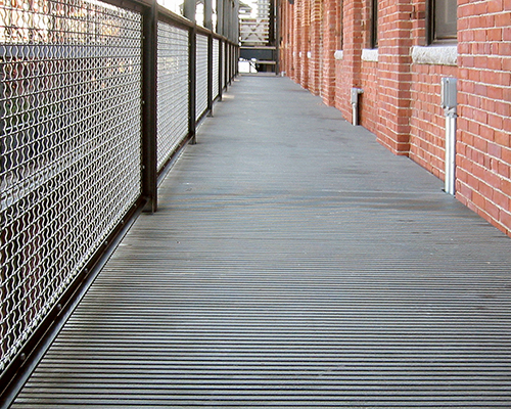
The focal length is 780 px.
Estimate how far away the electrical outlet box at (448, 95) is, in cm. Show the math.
Endpoints: (448, 77), (449, 109)
Physical size ≈ 18.5 cm
Apparent size = √((449 - 448)² + (109 - 77)²) = 32 px
Distance from the camera = focal length · physical size / apparent size = 780 · 18.5 / 32 = 450.9 cm
